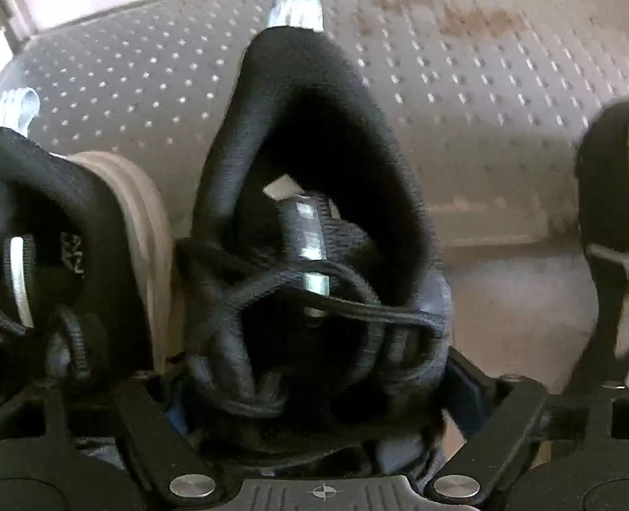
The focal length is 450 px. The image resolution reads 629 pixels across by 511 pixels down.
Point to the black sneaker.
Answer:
[314,261]

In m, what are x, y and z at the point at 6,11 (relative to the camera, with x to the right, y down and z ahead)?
(-0.336, -0.262, 0.344)

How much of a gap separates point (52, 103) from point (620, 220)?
38.3 centimetres

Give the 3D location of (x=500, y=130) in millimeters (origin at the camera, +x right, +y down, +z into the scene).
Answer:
(108, -73, 238)

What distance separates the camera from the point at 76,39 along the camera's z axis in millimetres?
353

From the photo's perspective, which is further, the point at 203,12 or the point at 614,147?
the point at 203,12

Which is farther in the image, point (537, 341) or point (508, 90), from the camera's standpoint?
point (508, 90)

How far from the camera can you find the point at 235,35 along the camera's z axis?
0.313 metres

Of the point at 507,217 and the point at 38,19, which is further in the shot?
the point at 38,19

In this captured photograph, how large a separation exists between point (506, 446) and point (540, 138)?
0.710 feet

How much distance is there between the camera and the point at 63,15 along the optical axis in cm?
37.5

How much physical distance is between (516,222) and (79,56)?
375 millimetres

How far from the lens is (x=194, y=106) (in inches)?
10.72

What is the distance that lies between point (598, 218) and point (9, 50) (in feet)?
1.774

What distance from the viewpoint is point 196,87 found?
28.3cm

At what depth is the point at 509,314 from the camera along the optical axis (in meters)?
0.218

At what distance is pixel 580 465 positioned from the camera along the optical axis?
0.059 meters

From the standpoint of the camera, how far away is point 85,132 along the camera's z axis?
27.5 centimetres
